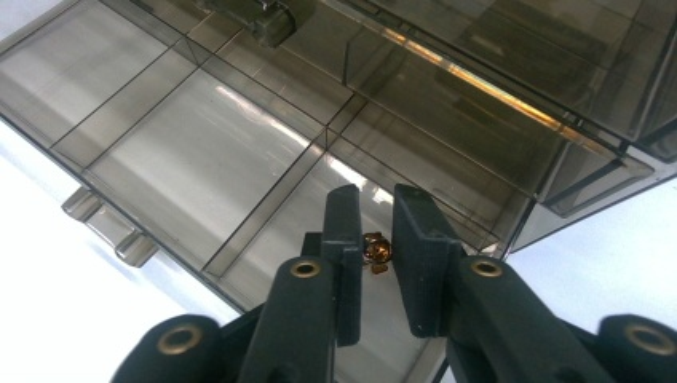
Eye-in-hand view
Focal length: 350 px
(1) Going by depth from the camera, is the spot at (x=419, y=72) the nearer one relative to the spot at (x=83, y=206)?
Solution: yes
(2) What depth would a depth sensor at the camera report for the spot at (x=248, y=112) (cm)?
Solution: roughly 14.9 centimetres
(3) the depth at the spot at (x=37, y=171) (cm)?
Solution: roughly 13.6 centimetres
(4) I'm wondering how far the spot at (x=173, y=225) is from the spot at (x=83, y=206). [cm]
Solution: roughly 2.9 centimetres
